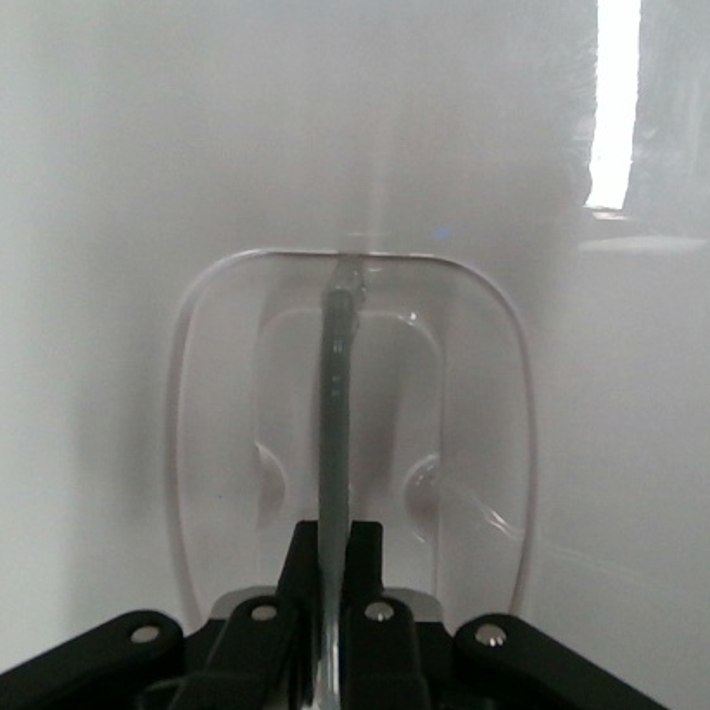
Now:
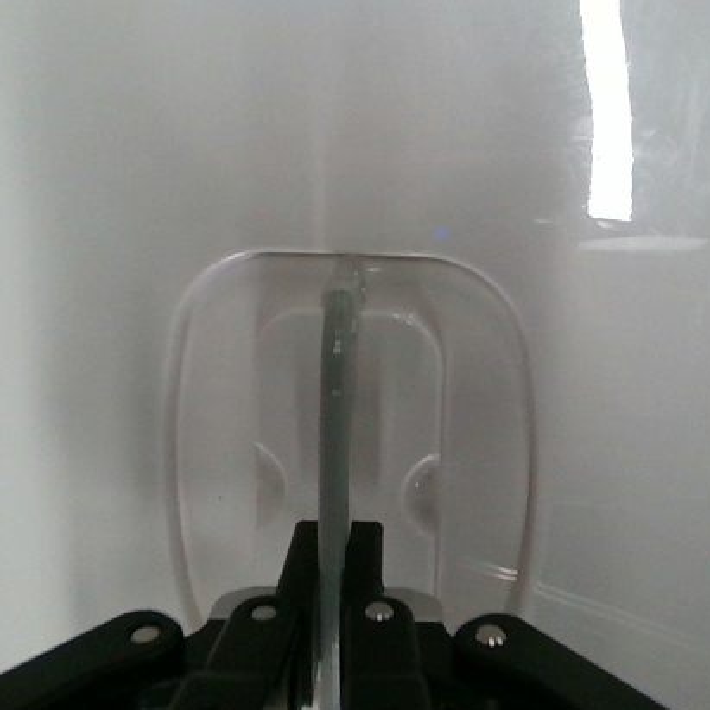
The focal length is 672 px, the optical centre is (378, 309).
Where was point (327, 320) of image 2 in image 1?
moved
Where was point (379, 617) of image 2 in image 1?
on the gripper
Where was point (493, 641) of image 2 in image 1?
on the gripper
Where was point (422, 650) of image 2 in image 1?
on the gripper
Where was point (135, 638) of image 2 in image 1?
on the gripper
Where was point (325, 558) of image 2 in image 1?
on the gripper
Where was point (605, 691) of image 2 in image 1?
on the gripper
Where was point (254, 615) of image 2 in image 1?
on the gripper
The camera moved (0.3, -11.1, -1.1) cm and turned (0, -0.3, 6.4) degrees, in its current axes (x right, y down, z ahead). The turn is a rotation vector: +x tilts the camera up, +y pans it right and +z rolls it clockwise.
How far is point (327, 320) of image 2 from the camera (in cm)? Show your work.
Match in image 1: it moved, so can't triangulate
Estimated depth ≈ 16.6 cm
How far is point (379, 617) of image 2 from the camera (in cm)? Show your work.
Match in image 1: it moves with the camera, so can't triangulate
Estimated depth ≈ 11.6 cm
